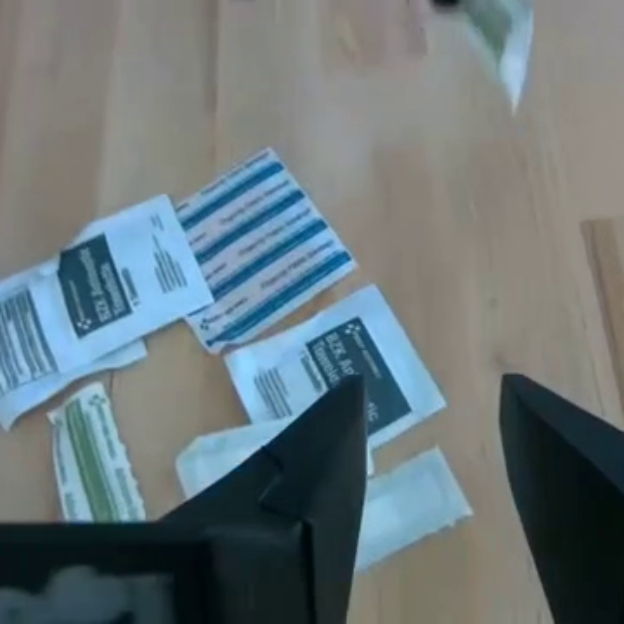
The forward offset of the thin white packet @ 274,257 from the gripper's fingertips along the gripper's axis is 97mm.
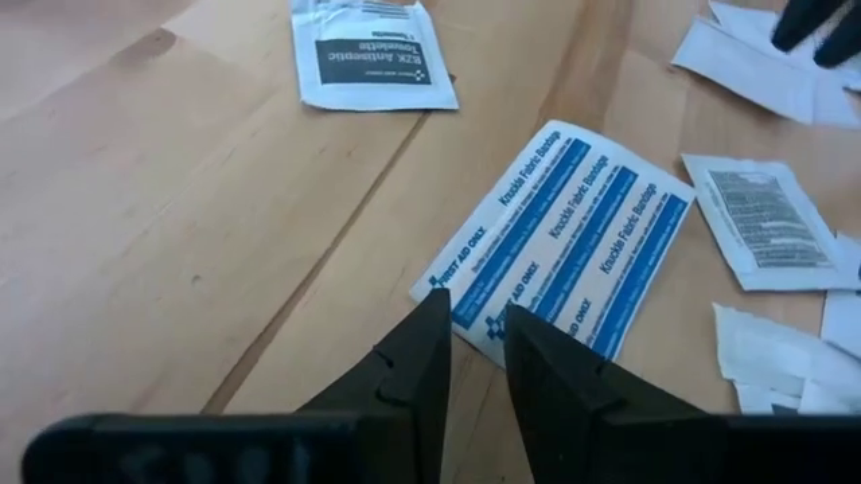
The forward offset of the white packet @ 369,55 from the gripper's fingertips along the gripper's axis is 46mm.
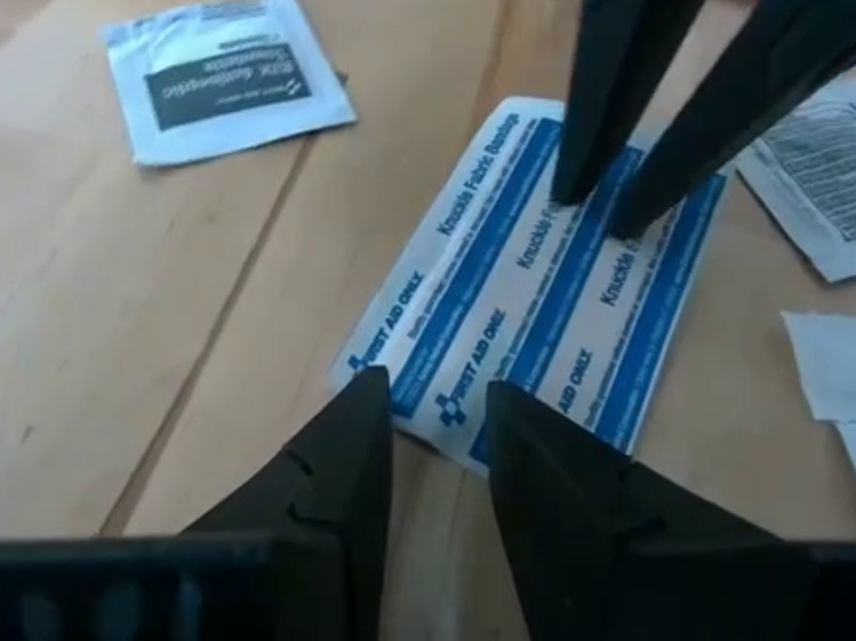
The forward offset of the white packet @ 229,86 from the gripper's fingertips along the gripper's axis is 62mm.
